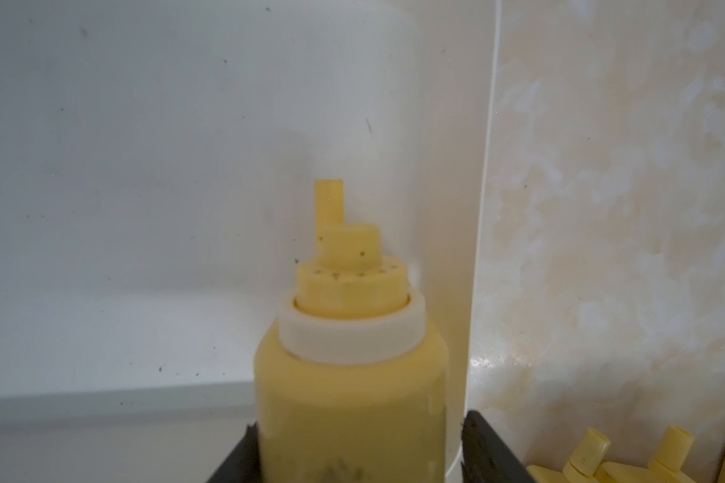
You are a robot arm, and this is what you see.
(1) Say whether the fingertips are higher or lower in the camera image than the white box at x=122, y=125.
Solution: Lower.
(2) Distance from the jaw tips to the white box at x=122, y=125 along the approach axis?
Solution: 6.2 centimetres.
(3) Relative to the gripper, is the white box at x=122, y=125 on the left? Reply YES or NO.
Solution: YES.
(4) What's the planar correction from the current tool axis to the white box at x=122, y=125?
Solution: Left: 9.3 centimetres, then up: 7.5 centimetres.
